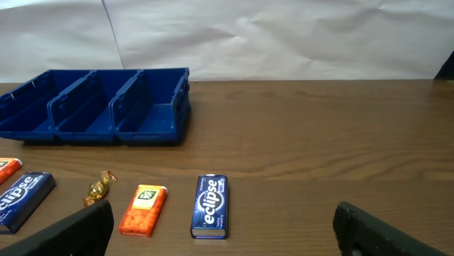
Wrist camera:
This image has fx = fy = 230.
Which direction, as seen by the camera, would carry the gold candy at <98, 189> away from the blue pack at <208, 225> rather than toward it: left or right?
Left

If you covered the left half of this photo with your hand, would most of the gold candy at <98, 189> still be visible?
No

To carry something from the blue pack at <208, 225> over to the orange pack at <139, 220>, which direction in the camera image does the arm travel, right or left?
Left

